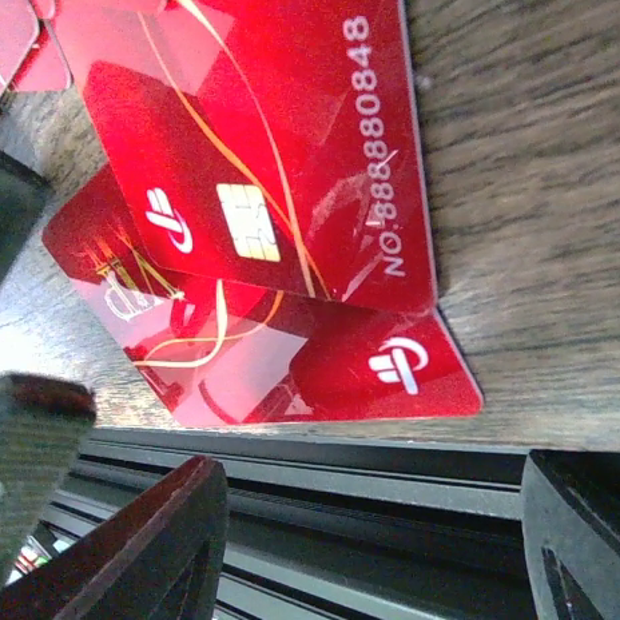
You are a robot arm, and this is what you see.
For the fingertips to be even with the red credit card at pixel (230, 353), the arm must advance 1.0 cm.
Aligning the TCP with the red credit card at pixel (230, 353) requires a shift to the left.
